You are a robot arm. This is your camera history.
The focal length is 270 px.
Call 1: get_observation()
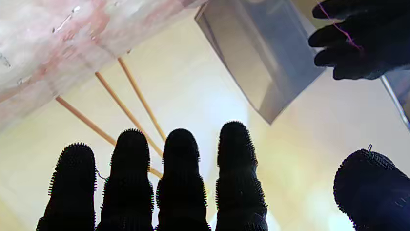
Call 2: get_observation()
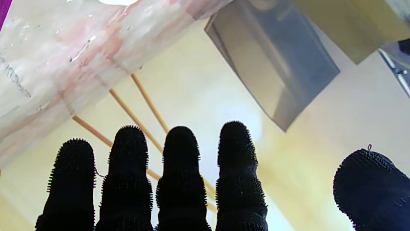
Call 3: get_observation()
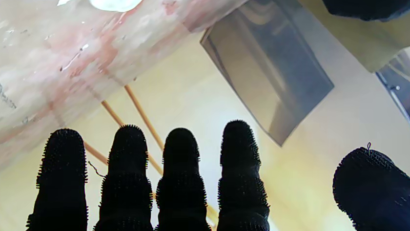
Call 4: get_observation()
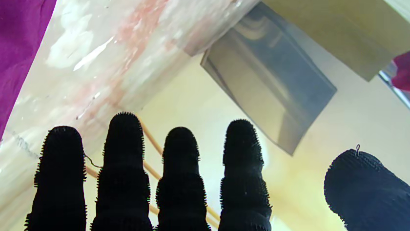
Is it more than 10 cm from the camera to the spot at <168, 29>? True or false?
true

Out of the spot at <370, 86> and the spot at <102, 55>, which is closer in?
the spot at <102, 55>

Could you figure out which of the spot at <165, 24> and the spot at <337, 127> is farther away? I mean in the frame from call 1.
the spot at <337, 127>

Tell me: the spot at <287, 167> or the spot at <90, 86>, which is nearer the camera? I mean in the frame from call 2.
the spot at <90, 86>

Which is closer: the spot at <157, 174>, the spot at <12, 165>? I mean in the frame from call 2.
the spot at <12, 165>

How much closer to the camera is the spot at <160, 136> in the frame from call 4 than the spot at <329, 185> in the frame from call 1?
22.5 cm

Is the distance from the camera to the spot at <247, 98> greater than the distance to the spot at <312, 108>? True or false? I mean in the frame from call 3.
false

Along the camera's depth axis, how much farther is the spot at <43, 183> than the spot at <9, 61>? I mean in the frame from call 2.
~28.6 cm

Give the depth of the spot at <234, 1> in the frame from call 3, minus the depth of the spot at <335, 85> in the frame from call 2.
-26.9 cm

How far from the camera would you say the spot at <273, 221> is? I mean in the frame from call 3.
~69.5 cm

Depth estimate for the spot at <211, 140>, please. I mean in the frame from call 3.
~68.0 cm

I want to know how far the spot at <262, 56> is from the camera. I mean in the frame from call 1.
~83.3 cm

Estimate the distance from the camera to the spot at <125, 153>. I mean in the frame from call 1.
~10.5 cm

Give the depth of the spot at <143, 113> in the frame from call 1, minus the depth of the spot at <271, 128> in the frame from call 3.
-17.0 cm

